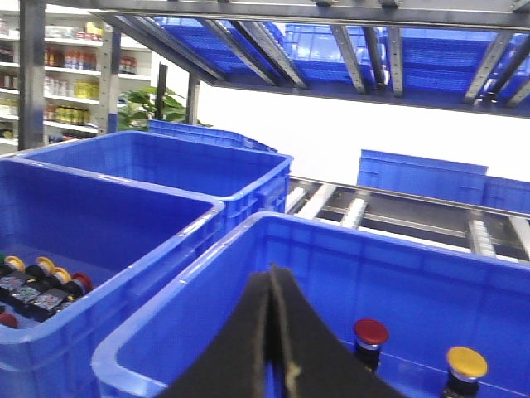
**Question:** To bring the red button at pixel (370, 331) to the yellow button at pixel (464, 360), should the robot move it toward the left or the right side of the image?
**Answer:** right

**Question:** The red button at pixel (370, 331) is fixed in place; which horizontal direction should the blue crate at pixel (122, 232) be shifted to reach it?
**Answer:** right

**Question:** Imagine the robot picked up the box at pixel (192, 169) and placed it at the blue crate at pixel (122, 232). Would it have moved the object closer to the camera or farther from the camera?
**Answer:** closer

**Question:** The red button at pixel (370, 331) is where the box at pixel (192, 169) needs to go. Does it have to move closer to the camera or farther from the camera?
**Answer:** closer

**Question:** Does the red button at pixel (370, 331) span less than 1.6 centimeters in width? Write 1 for yes and 0 for no.
**Answer:** 0

**Question:** If someone dragged the yellow button at pixel (464, 360) to the blue crate at pixel (122, 232), would that drag bring the object closer to the camera or farther from it?
**Answer:** farther

**Question:** Up or down: where is the red button at pixel (370, 331) in the image relative to the blue crate at pixel (122, 232)?
**Answer:** down

